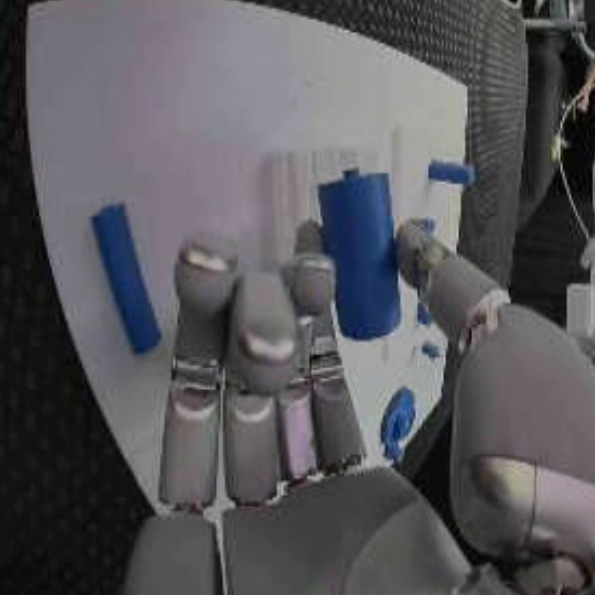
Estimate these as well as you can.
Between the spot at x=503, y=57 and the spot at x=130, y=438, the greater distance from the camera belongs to the spot at x=503, y=57.
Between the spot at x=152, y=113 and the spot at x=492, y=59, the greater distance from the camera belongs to the spot at x=492, y=59.
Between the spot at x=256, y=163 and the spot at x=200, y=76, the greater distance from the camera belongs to the spot at x=256, y=163.
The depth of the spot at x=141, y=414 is six inches.
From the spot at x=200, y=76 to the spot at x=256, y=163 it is two inches.
